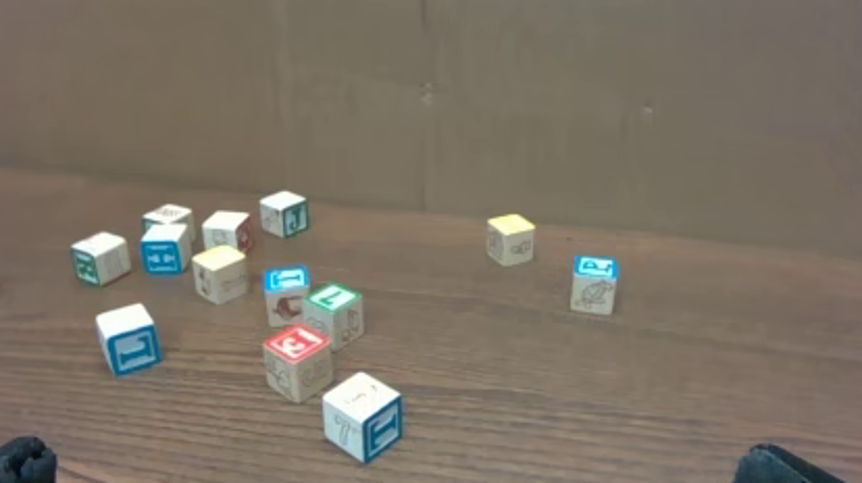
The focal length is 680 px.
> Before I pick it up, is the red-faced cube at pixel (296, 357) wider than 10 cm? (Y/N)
N
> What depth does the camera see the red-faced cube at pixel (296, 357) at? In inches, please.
Approx. 15.4 in
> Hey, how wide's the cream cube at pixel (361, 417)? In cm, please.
Approx. 4.6 cm
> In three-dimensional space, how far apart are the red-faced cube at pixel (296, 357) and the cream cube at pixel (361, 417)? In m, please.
Approx. 0.067 m
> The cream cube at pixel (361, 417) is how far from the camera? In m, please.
Approx. 0.342 m
